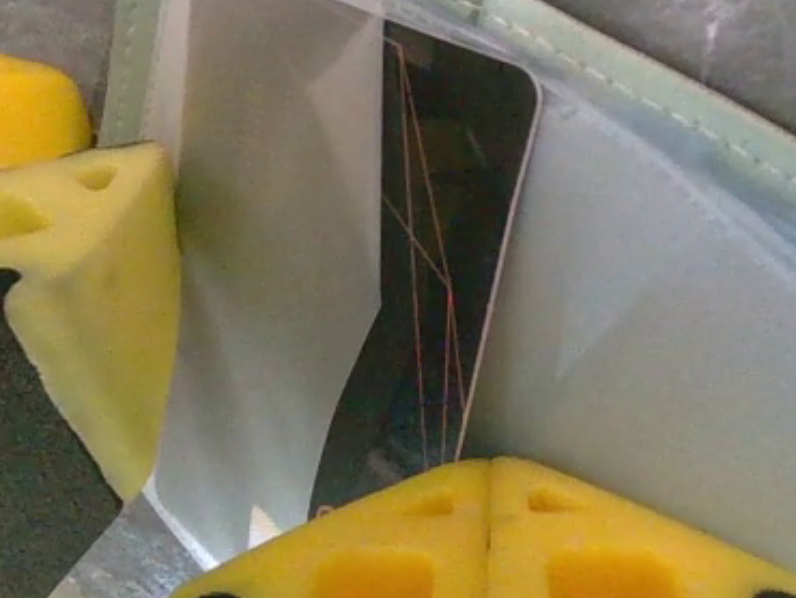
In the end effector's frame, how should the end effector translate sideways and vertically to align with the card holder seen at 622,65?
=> right 0.5 inches, up 1.9 inches
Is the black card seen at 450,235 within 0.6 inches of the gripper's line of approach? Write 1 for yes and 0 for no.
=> 0
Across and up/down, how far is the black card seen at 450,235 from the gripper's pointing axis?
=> left 0.2 inches, up 1.1 inches
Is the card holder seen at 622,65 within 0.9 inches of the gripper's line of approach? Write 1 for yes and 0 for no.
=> 0
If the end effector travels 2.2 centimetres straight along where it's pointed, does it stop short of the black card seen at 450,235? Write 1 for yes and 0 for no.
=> 0
